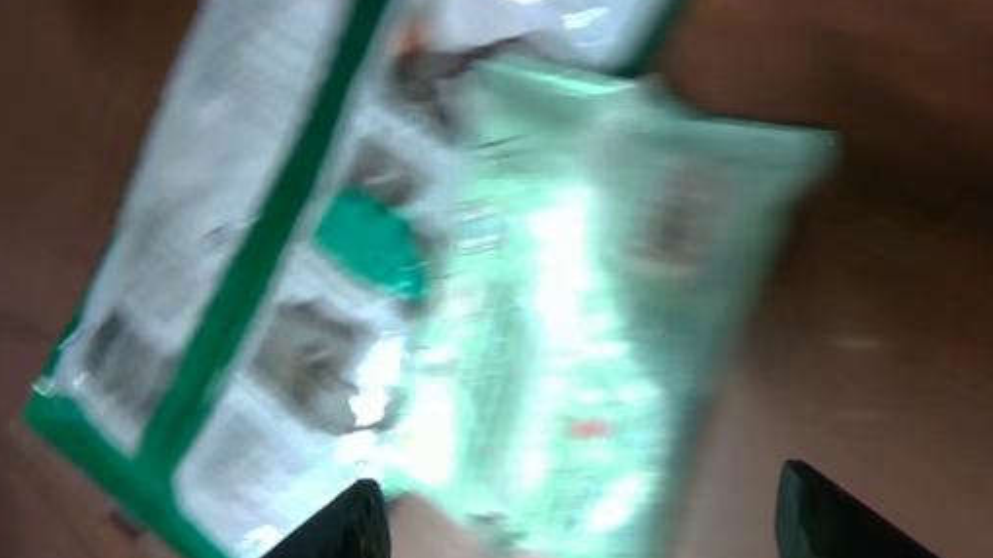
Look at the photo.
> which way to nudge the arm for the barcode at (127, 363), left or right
left
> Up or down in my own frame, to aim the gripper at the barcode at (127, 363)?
down
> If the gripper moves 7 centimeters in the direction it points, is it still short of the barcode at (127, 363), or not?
yes
